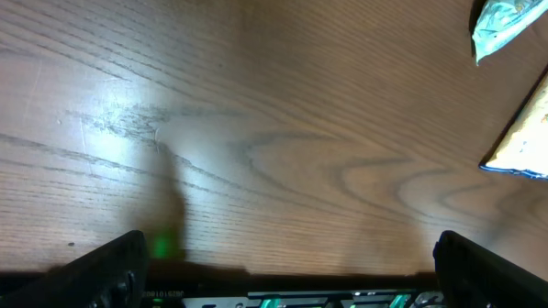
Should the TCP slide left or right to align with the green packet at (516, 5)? Right.
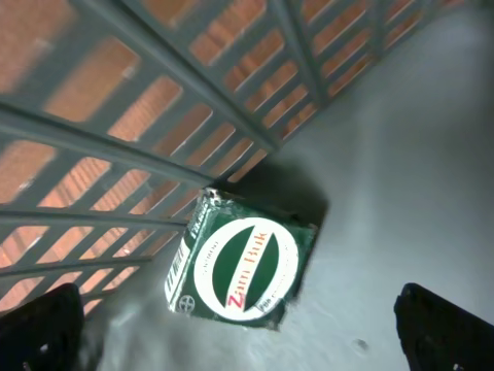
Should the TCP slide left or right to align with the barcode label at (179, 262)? Left.
